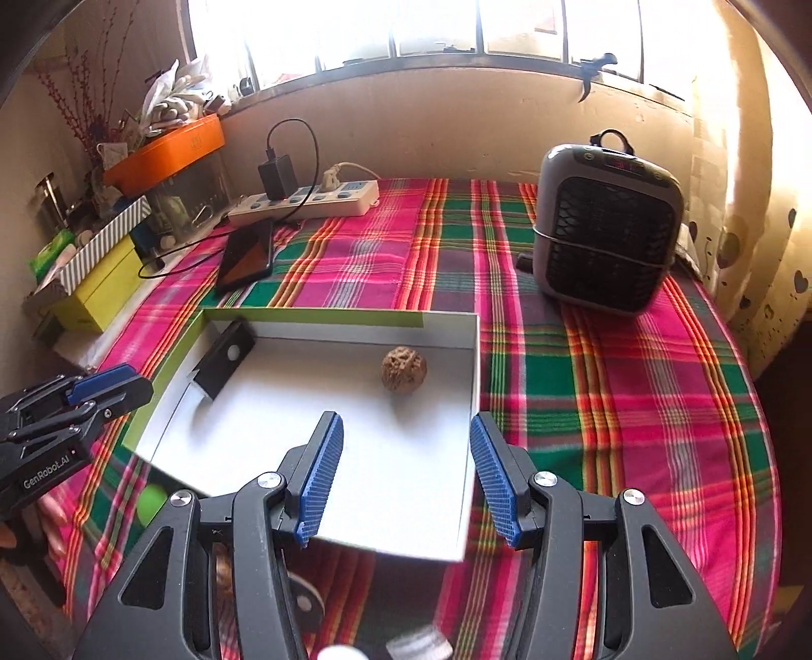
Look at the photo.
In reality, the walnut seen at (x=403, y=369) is 2.9 centimetres wide.
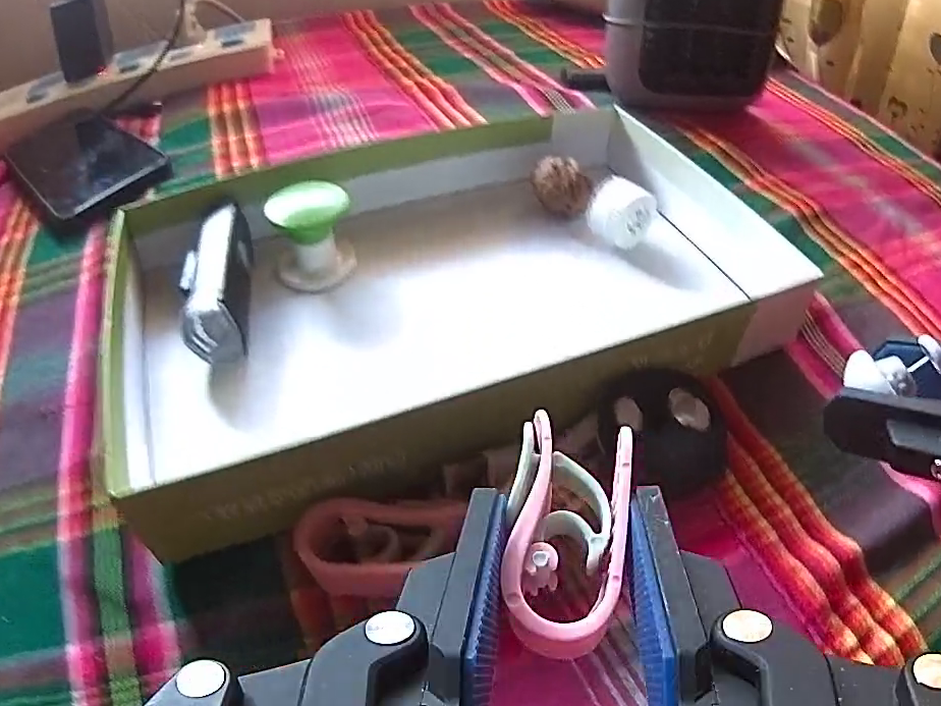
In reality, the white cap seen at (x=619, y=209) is 2.9 centimetres wide.
